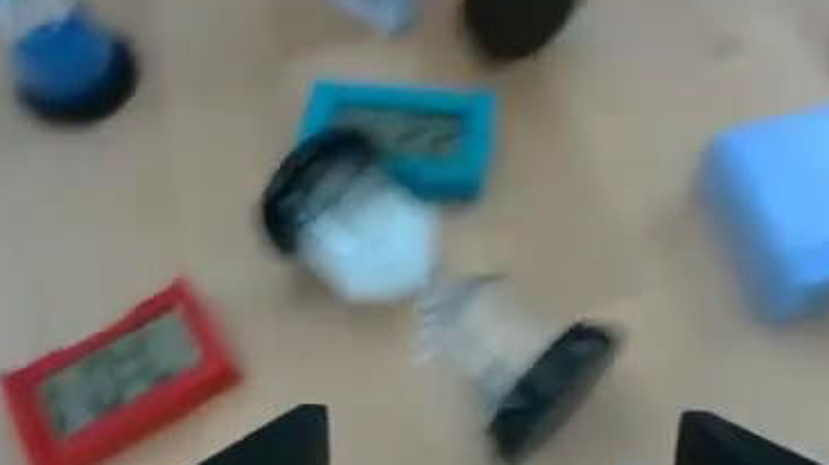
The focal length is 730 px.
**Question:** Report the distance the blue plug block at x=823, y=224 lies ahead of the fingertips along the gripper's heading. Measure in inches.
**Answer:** 4.1 in.

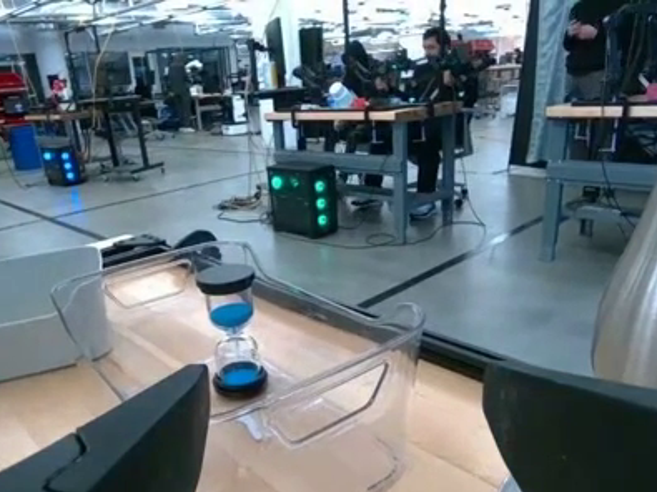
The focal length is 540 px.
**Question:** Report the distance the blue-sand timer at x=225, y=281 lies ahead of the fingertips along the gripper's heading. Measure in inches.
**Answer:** 11.3 in.

